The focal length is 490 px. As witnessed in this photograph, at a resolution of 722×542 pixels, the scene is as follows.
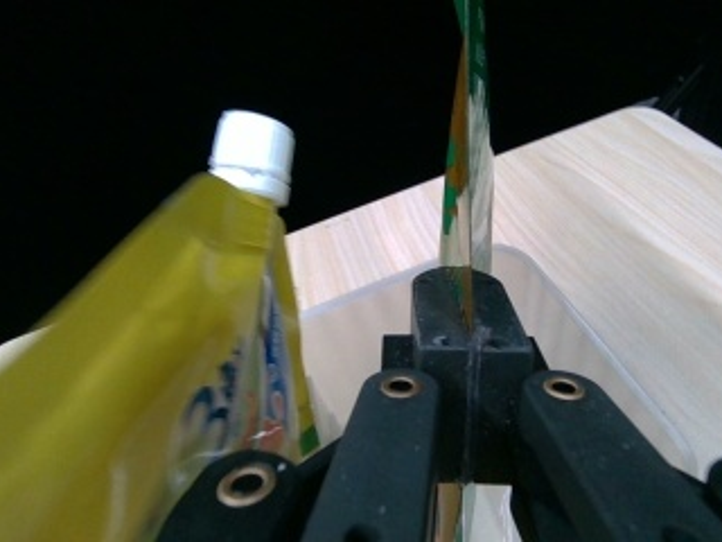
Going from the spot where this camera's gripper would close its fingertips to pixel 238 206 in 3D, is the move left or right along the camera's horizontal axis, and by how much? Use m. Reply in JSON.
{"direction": "left", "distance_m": 0.049}

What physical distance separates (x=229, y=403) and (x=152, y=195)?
815mm

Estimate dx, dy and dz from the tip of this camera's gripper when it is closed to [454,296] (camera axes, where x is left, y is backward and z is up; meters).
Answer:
(0.000, 0.013, 0.001)

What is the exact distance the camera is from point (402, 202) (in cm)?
41.1

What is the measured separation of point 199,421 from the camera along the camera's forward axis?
0.114m

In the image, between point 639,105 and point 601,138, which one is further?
point 639,105

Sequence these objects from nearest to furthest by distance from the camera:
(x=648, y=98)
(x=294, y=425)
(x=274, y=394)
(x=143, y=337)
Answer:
(x=143, y=337) → (x=274, y=394) → (x=294, y=425) → (x=648, y=98)

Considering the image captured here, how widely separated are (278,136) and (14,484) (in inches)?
3.70

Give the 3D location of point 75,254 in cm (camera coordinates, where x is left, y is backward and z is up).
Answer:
(49.8, -90.2, 3.0)

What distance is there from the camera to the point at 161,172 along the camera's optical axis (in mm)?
834

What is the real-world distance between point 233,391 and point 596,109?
1.221 meters

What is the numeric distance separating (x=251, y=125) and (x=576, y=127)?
38.0 cm

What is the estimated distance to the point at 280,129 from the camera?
0.441 ft

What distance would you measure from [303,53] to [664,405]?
0.708 metres

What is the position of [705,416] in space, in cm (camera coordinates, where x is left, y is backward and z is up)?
(-17.5, -23.4, -7.4)

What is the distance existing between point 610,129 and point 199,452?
16.66 inches

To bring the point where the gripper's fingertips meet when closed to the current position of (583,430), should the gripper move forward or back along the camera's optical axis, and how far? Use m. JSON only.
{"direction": "back", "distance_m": 0.052}

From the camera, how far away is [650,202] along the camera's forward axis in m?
0.342

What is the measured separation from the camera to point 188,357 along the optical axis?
4.15 inches

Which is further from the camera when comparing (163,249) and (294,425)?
(294,425)

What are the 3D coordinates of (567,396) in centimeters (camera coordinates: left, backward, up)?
(-2.9, -6.6, -1.7)

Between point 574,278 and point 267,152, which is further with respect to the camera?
point 574,278

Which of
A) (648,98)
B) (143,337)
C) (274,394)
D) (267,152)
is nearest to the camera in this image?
(143,337)

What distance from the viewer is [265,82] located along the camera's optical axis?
78.0 cm

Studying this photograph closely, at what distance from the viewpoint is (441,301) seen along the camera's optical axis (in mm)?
95

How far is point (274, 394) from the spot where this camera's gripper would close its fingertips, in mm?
83

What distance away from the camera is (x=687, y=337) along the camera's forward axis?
265 mm
